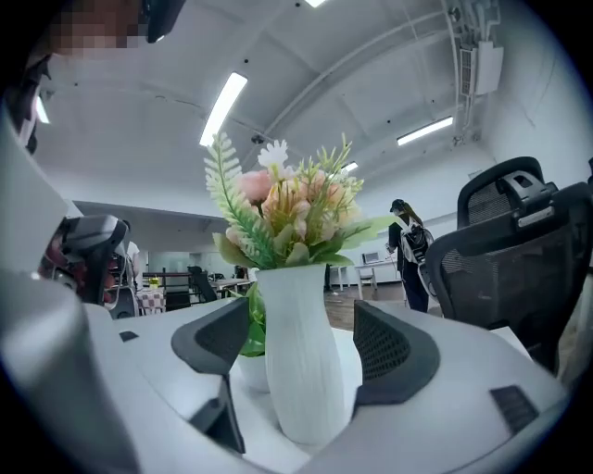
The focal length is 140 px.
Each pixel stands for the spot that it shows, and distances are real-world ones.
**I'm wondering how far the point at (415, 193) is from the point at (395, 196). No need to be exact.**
About 2 feet.

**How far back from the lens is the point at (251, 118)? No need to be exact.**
About 7 feet.

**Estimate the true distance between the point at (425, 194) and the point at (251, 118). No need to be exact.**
About 15 feet.

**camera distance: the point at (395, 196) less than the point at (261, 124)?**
Nope.

